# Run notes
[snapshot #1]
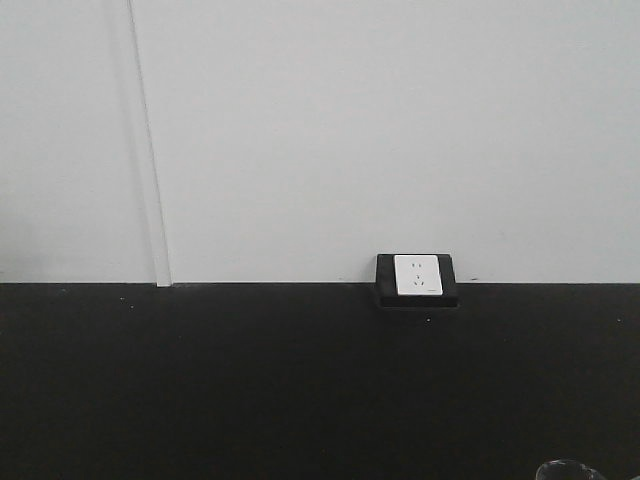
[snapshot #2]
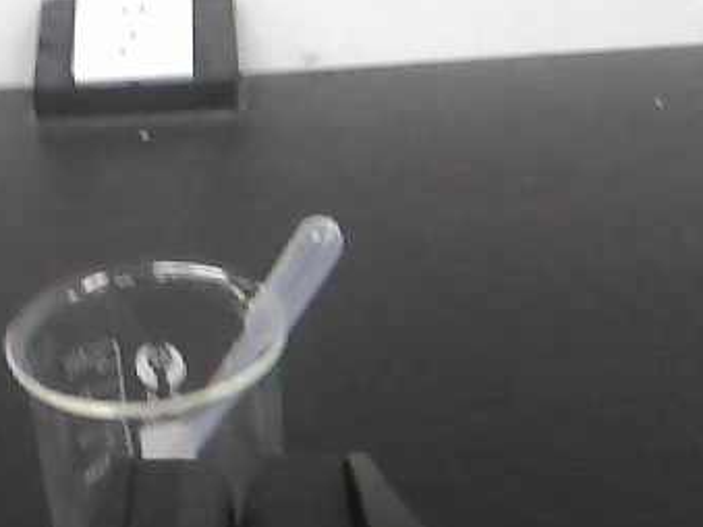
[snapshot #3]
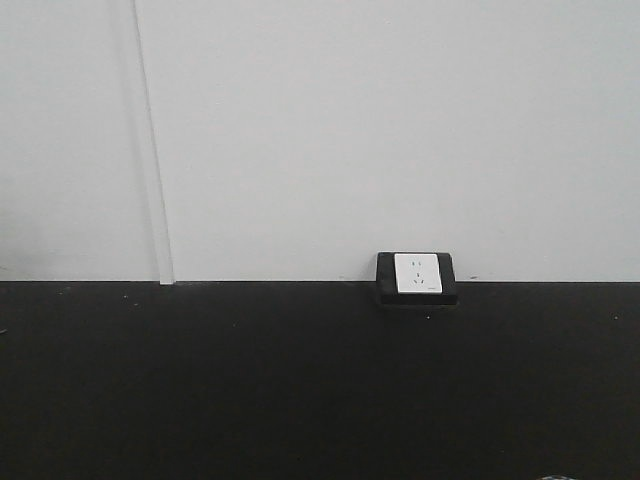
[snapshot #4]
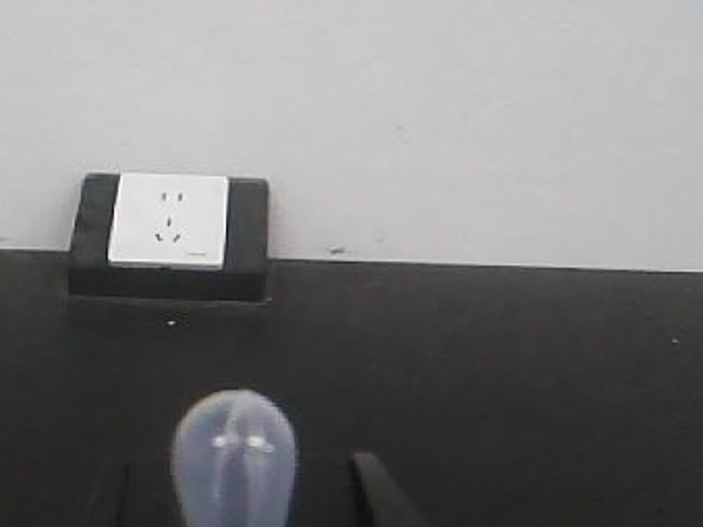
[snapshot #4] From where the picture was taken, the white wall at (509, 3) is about 77.5 cm away.
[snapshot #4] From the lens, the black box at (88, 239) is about 75.5 cm away.
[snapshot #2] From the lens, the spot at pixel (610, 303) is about 48.6 cm away.
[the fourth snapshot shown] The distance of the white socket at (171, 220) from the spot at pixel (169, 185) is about 3.6 cm.
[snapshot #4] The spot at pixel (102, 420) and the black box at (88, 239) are 20.8 cm apart.
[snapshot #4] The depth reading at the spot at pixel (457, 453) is 58.4 cm.
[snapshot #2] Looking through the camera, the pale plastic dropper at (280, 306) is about 26.3 cm away.
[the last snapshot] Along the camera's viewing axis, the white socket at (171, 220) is 76.8 cm out.
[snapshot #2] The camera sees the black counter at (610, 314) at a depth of 47.7 cm.
